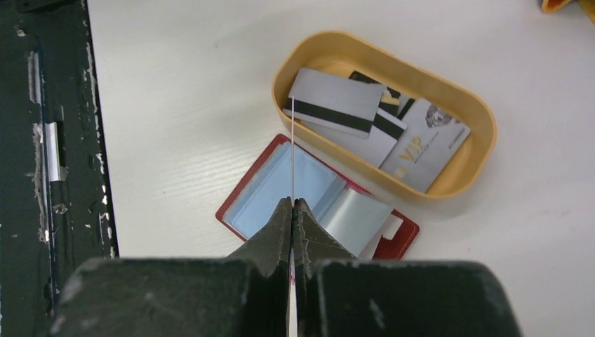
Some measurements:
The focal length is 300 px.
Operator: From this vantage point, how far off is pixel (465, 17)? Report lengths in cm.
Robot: 31.9 cm from the camera.
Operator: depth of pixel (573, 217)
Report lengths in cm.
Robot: Close to 25.9 cm.
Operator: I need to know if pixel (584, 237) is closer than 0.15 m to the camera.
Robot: no
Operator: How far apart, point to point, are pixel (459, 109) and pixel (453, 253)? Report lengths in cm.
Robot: It's about 12.8 cm.
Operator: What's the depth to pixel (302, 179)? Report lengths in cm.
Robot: Approximately 27.9 cm.
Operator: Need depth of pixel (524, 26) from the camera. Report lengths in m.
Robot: Depth: 0.309 m.
